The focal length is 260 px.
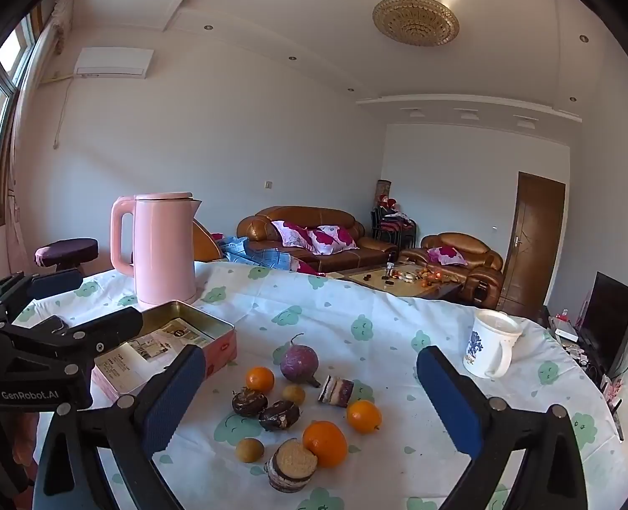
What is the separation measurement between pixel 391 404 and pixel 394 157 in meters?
4.947

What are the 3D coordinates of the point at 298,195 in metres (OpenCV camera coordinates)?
(-0.211, -0.809, 3.442)

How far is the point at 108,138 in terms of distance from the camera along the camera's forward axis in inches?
64.12

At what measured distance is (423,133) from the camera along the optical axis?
4.076m

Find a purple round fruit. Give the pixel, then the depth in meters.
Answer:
[299, 362], 0.296 meters

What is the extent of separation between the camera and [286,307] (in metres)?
0.507

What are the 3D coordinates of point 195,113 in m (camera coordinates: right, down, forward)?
(-1.231, -1.512, 2.204)

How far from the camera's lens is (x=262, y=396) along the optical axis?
244 millimetres

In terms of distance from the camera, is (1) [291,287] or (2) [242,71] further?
(2) [242,71]

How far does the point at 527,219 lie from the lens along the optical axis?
3001 millimetres

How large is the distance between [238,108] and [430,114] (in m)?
3.091

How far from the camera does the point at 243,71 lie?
94.67 inches

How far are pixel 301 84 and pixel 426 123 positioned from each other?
245.6 centimetres

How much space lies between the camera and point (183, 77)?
6.426 feet

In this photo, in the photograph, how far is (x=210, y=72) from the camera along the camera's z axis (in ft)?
7.040

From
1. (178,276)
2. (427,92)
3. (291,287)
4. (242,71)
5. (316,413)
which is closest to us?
(316,413)

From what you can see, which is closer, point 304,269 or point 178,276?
point 178,276

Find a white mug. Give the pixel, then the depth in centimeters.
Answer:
(491,345), 31.7 centimeters

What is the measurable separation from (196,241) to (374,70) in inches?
124.13
